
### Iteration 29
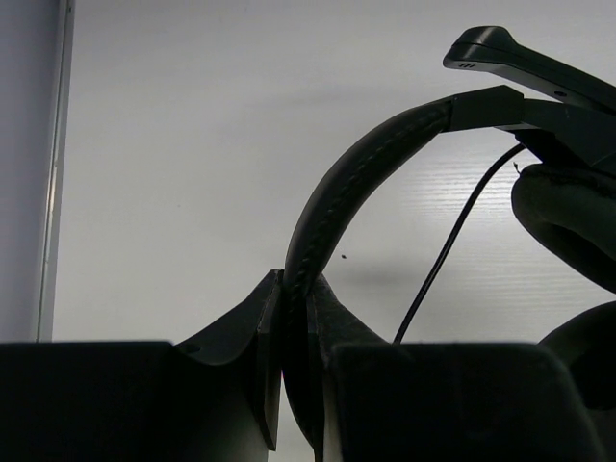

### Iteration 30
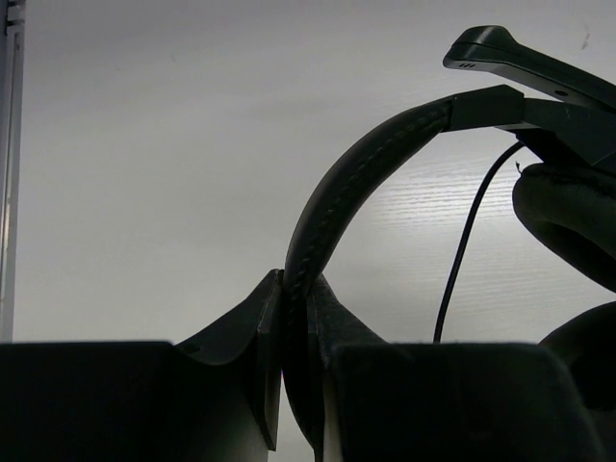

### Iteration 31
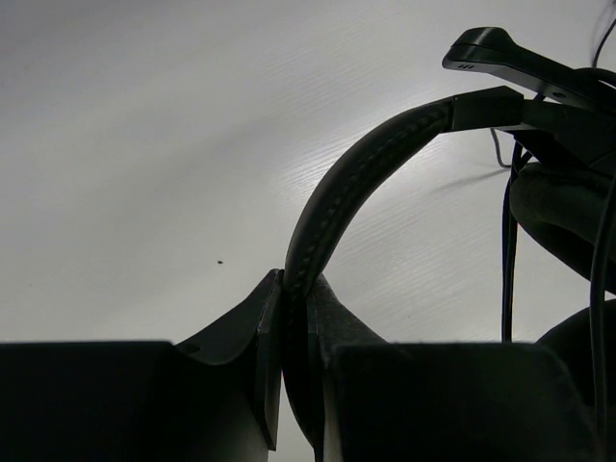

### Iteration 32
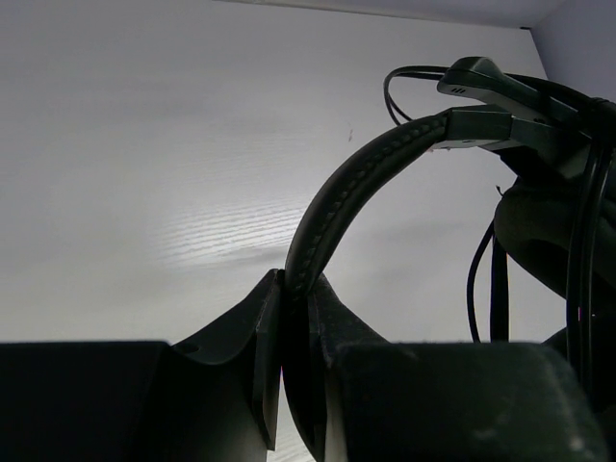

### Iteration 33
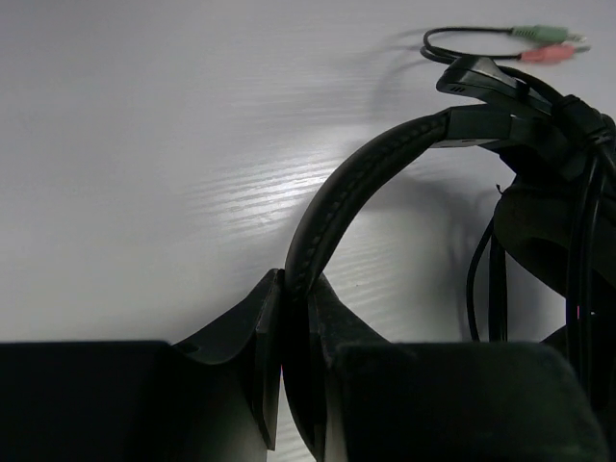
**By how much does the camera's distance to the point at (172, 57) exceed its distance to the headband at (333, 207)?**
6 centimetres

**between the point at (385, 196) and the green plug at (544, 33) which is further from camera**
The green plug at (544, 33)

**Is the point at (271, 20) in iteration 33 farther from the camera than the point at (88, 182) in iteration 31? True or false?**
False

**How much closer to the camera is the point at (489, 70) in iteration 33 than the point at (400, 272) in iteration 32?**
33 centimetres

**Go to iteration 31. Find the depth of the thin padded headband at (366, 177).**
11 centimetres

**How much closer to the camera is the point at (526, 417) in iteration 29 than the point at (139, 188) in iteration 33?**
14 centimetres

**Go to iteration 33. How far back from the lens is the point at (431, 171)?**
21 centimetres

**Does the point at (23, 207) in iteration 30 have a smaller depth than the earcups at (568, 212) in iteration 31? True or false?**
False

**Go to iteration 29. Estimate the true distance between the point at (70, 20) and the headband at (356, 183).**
56 centimetres

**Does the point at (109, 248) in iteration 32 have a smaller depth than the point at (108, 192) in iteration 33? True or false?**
False

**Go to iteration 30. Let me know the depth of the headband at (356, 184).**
11 centimetres

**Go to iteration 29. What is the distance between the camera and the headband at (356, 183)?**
12 centimetres

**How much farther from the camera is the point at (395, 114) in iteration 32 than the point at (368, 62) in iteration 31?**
12 centimetres

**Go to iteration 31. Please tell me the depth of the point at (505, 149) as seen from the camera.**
38 centimetres

